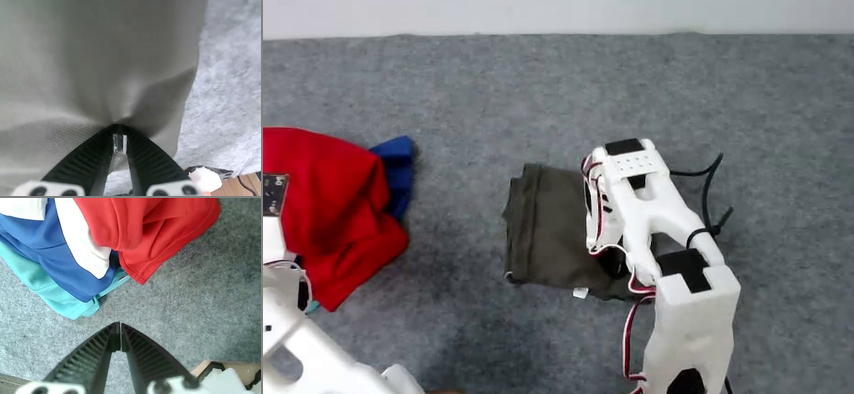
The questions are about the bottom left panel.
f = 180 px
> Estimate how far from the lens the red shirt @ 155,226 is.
roughly 17.8 centimeters
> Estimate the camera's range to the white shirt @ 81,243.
roughly 13.8 centimeters
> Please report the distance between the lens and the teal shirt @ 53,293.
roughly 22.5 centimeters
